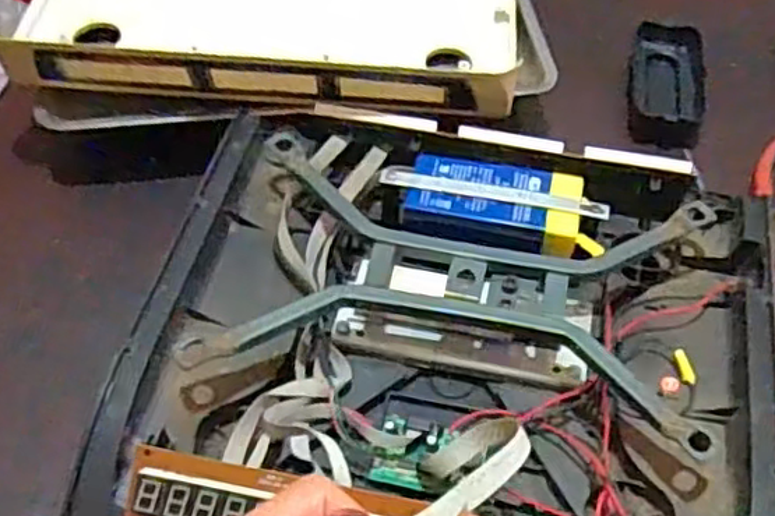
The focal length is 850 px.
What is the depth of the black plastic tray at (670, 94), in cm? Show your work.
Endpoints: (666, 24), (666, 150)
Physical size ≈ 9.4 cm
Apparent size = 150 - 24 = 126 px
Distance = focal length * physical size / apparent size = 850 * 9.4 / 126 = 63.4 cm
